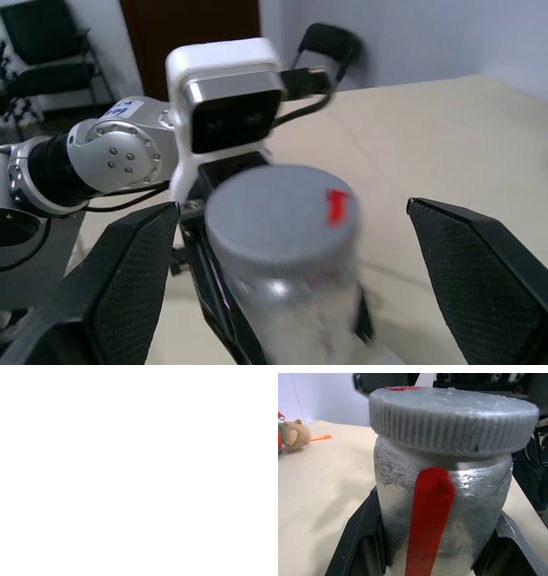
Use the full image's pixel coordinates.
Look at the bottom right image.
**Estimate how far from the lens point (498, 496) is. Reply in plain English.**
The camera sees point (498, 496) at a depth of 5.6 centimeters.

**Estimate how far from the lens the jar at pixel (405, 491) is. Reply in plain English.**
The camera sees the jar at pixel (405, 491) at a depth of 5.5 centimeters.

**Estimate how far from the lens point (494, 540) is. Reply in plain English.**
The camera sees point (494, 540) at a depth of 6.1 centimeters.

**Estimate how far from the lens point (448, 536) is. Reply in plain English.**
The camera sees point (448, 536) at a depth of 5.6 centimeters.

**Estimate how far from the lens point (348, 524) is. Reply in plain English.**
The camera sees point (348, 524) at a depth of 6.2 centimeters.

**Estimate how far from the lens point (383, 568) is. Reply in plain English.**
The camera sees point (383, 568) at a depth of 6.8 centimeters.

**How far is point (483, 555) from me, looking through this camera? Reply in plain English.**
Point (483, 555) lies at roughly 6.4 centimeters from the camera.

